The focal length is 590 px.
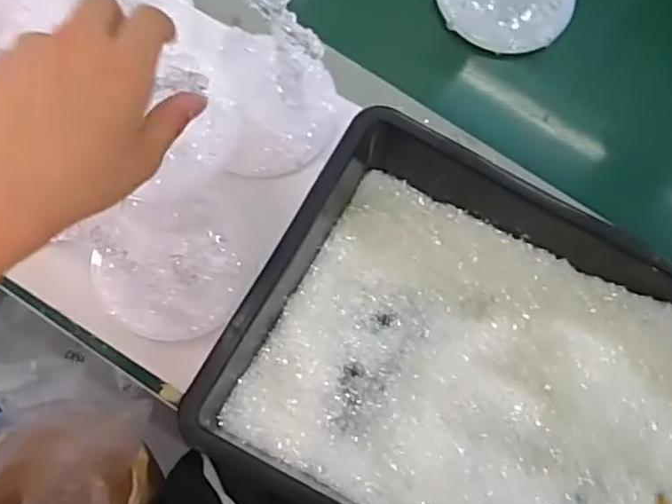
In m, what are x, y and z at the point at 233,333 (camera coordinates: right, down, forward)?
(-0.068, 0.056, 0.394)

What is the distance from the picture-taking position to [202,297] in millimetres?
479

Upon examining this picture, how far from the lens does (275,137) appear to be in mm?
522

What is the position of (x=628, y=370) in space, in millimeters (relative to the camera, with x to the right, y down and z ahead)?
(221, 91, 435)

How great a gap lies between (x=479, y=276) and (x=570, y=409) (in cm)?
12.5

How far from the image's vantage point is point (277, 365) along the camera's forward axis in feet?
1.463

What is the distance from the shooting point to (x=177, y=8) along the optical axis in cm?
56.2

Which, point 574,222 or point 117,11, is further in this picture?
point 574,222

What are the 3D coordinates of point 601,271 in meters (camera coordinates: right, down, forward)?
(0.206, 0.018, 0.458)

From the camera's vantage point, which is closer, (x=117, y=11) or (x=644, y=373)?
(x=117, y=11)

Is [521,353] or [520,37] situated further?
[520,37]

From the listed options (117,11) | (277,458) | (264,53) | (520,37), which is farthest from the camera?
(520,37)

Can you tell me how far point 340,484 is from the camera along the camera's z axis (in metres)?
0.414

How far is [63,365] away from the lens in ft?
3.581

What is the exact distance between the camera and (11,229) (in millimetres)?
294

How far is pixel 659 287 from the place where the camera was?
0.435 metres

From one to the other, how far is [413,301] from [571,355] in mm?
129

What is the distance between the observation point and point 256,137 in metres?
0.518

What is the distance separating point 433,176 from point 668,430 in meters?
0.268

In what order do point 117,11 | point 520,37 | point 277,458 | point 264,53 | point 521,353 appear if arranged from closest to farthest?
point 117,11 → point 277,458 → point 521,353 → point 264,53 → point 520,37

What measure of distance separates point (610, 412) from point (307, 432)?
0.746ft

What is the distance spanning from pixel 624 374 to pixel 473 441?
124 mm

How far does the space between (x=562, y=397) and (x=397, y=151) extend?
0.227 m
